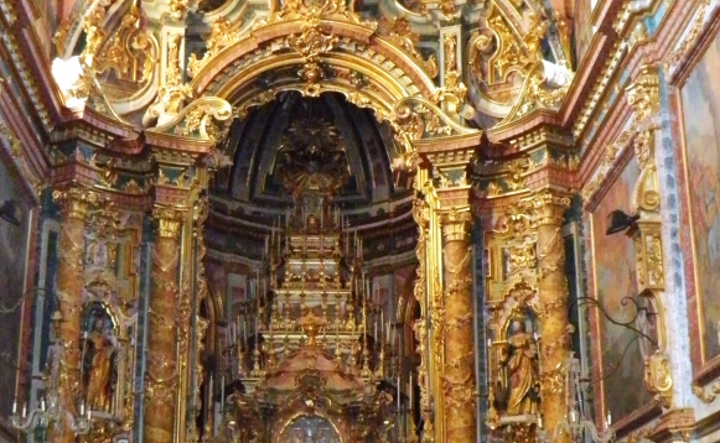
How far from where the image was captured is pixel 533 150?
1726 centimetres

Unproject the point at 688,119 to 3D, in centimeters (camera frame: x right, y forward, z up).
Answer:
(346, 1223, 108)

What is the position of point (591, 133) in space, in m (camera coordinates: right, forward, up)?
(3.21, 16.05, 1.23)

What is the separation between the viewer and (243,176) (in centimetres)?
2070

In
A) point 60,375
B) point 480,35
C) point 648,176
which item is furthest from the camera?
point 480,35

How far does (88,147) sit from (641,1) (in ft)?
27.1

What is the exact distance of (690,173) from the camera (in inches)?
476

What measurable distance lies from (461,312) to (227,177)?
5.55m

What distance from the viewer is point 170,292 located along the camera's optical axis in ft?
55.8

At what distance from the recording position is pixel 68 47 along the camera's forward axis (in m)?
17.2

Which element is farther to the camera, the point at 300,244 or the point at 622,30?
the point at 300,244

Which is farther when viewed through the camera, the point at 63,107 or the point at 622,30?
the point at 63,107

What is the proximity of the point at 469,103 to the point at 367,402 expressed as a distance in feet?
16.4

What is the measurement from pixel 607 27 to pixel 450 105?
14.0 feet

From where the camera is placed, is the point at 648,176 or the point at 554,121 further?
the point at 554,121

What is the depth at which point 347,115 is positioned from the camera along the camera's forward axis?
20.8 m

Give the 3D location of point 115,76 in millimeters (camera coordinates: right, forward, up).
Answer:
(-3838, 17895, 2290)

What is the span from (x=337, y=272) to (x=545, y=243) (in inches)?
173

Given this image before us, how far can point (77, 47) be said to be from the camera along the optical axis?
57.2 ft

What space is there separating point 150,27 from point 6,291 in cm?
563

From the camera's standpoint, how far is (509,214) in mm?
17608

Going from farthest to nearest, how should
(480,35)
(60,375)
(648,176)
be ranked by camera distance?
(480,35), (60,375), (648,176)

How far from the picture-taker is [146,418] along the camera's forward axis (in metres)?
16.4
